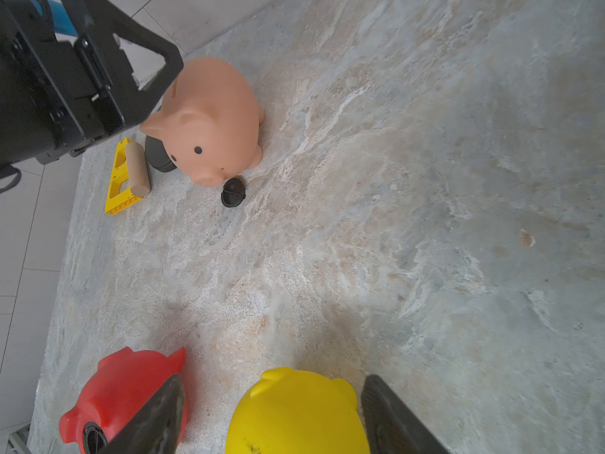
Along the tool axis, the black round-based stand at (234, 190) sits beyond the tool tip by 24.5 cm.
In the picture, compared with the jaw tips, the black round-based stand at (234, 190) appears higher.
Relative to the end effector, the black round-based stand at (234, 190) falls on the left.
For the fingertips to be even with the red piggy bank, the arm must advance 11.6 cm.
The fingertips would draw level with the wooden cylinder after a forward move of 35.3 cm.
